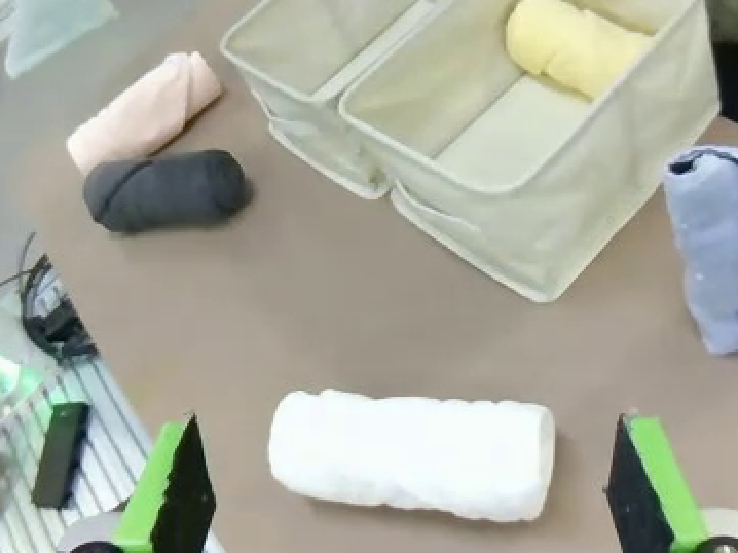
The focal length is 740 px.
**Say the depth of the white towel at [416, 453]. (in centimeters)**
50.1 cm.

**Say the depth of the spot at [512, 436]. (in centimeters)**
47.6 cm.

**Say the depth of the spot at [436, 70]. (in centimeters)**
69.4 cm.

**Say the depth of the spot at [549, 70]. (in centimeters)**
70.3 cm.

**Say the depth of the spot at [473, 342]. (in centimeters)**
62.2 cm.

